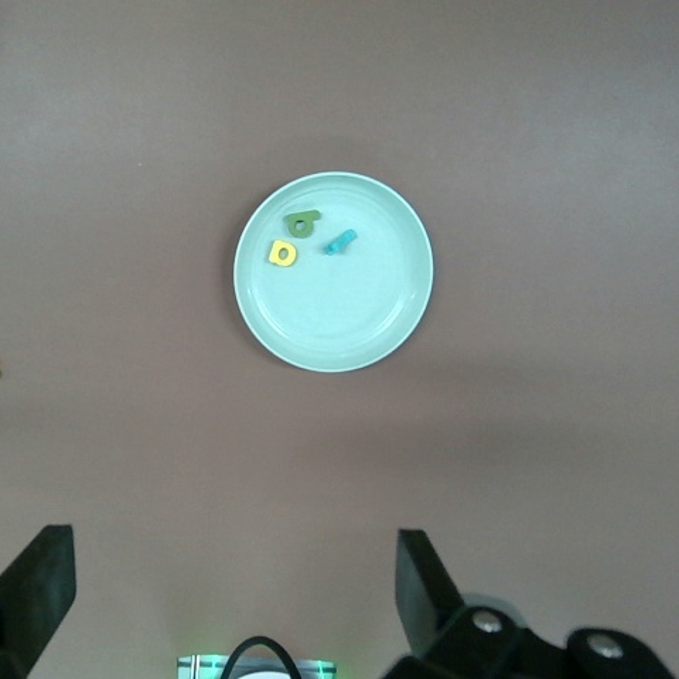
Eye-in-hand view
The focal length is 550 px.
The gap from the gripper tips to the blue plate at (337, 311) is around 42.4 centimeters.
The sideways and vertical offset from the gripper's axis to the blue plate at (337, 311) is 7.8 centimeters to the right and 4.3 centimeters up.
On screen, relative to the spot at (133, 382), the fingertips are lower.
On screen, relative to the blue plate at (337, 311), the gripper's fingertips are lower.
